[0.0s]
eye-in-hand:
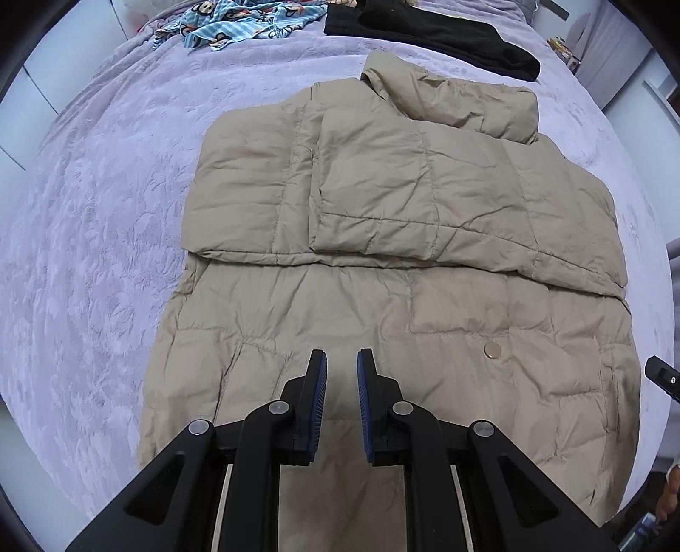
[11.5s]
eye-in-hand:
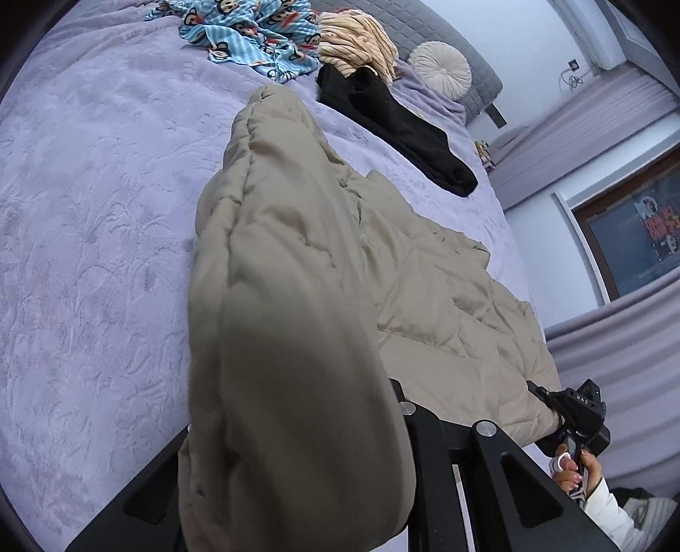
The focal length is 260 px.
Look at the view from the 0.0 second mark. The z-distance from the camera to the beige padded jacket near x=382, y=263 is twenty centimetres.
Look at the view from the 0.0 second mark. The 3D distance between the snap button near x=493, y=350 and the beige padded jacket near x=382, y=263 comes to eleven centimetres.
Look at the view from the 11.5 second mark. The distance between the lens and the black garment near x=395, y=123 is forty-seven centimetres.
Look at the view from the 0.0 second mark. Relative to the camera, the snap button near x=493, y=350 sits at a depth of seventeen centimetres.
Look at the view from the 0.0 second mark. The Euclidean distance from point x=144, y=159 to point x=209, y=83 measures sixteen centimetres.
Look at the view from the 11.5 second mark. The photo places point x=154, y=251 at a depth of sixteen centimetres.
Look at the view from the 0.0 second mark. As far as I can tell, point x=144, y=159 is twenty-four centimetres from the camera.
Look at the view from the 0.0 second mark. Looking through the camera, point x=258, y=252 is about nineteen centimetres away.
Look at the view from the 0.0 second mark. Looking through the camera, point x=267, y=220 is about nineteen centimetres away.
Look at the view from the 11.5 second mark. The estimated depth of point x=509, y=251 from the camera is seventy-one centimetres.
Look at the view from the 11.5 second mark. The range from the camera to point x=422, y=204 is forty-four centimetres.
